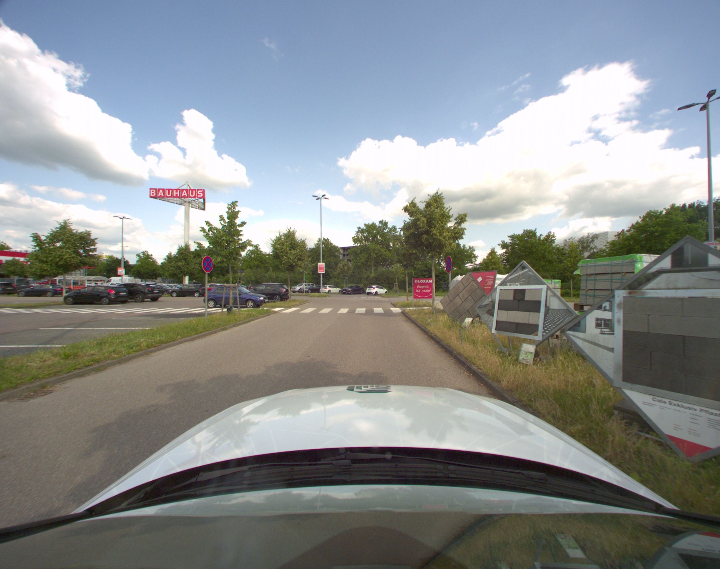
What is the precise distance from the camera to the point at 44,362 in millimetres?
4570

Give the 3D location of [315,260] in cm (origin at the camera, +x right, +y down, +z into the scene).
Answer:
(-1235, -551, 6721)

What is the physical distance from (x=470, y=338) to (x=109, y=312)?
18347 millimetres

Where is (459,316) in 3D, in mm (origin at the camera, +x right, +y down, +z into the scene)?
(2709, 944, 7690)

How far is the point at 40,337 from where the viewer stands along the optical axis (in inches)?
306

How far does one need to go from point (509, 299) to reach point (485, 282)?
8.09 feet

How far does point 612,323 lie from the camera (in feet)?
8.66

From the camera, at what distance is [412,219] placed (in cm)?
1085

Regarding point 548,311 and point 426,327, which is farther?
point 426,327

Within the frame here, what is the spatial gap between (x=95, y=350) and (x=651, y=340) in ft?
28.5

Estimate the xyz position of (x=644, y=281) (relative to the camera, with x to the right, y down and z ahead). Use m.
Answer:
(2.62, -0.02, 2.53)

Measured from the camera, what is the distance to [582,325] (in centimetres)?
287

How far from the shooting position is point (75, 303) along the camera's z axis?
20.4 meters

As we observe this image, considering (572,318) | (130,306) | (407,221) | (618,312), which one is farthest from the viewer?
(130,306)

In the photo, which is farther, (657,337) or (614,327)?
(614,327)

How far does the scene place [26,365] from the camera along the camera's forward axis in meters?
4.43

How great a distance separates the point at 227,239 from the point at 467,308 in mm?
9532

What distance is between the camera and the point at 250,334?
26.7 ft

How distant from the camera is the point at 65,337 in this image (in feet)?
25.0

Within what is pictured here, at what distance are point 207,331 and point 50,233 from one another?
23.0 metres

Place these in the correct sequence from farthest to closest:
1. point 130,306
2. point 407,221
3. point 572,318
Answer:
point 130,306, point 407,221, point 572,318

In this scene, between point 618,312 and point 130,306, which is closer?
point 618,312

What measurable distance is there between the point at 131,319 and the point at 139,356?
7.66 meters
